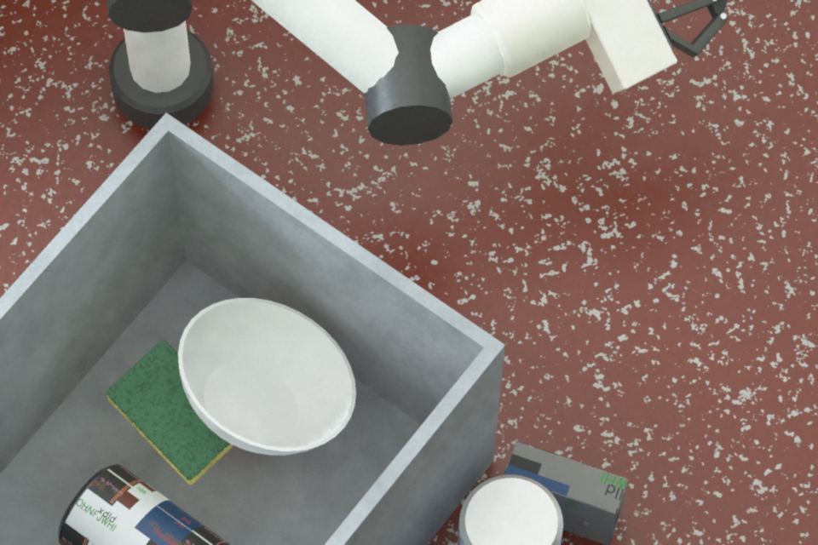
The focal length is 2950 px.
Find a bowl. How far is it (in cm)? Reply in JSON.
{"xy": [265, 376], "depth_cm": 217.3}
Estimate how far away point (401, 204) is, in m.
2.327
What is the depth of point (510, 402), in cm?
225.6
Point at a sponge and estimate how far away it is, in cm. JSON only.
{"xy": [167, 413], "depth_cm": 214.7}
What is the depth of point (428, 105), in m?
2.131
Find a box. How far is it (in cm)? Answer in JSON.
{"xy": [574, 490], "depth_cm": 215.3}
